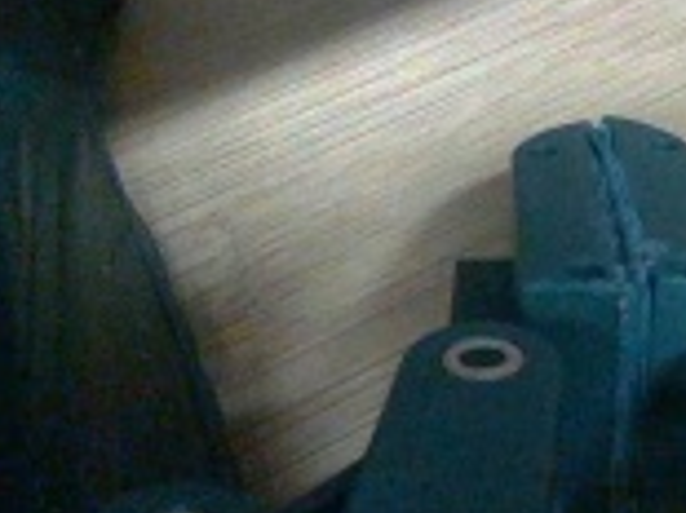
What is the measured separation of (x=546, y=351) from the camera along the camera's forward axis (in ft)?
0.232

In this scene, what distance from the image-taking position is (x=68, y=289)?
9.2 centimetres

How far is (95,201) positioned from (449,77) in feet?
0.162

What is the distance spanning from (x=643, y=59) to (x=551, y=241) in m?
0.054

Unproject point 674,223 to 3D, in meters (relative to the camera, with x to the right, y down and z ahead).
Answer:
(0.028, -0.003, 0.079)

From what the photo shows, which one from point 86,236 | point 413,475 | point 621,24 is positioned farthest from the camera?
point 621,24

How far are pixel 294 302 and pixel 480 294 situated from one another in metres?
0.039

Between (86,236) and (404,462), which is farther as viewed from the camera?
(86,236)

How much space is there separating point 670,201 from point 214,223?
6.3cm

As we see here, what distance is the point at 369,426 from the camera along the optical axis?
0.112 meters

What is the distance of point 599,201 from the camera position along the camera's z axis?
0.275 feet

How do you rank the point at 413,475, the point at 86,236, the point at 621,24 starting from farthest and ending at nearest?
the point at 621,24 > the point at 86,236 > the point at 413,475

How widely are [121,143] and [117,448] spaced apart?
57 millimetres

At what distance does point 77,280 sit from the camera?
93mm

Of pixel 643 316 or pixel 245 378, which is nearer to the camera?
pixel 643 316

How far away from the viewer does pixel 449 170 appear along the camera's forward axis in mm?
122

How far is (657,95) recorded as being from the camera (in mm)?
120

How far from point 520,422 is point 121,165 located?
0.273 ft

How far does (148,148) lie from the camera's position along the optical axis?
0.133m

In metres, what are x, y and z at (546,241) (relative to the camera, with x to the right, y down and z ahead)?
(0.017, -0.001, 0.080)

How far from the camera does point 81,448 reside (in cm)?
8.6

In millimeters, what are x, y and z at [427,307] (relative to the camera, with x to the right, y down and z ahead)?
(10, 6, 116)

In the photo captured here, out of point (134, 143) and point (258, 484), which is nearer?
point (258, 484)
